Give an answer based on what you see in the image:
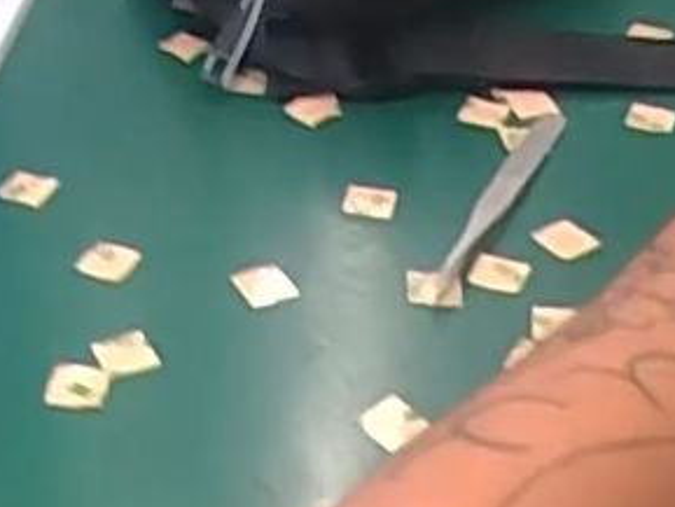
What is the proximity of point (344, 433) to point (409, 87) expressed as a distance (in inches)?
6.97

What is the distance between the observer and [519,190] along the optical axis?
420 millimetres

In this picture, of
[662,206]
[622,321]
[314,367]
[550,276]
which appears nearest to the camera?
[622,321]

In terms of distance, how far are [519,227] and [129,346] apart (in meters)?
0.128

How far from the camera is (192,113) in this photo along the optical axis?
0.487 meters

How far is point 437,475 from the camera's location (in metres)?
0.217

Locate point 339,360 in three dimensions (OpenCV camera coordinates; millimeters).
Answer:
(1, 29, 359)

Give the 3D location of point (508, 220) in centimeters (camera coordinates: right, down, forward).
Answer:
(5.2, -1.0, 41.0)

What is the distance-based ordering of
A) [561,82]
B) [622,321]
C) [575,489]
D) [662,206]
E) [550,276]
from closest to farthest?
[575,489] < [622,321] < [550,276] < [662,206] < [561,82]

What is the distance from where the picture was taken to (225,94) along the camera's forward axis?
0.481m

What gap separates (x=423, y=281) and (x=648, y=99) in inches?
5.50

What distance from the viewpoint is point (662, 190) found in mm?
443

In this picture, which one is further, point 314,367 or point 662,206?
point 662,206

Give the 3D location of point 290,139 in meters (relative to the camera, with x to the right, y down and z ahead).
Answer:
(-0.017, -0.041, 0.468)

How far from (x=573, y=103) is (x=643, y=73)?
37 mm

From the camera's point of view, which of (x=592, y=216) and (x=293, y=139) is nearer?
(x=592, y=216)

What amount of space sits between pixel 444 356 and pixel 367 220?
0.065 meters

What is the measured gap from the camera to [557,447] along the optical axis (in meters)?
0.221

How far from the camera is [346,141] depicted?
1.523 ft

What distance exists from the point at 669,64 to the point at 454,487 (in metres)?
0.330

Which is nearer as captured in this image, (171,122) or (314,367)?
(314,367)

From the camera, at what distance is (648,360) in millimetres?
244

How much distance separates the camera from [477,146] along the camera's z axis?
465mm
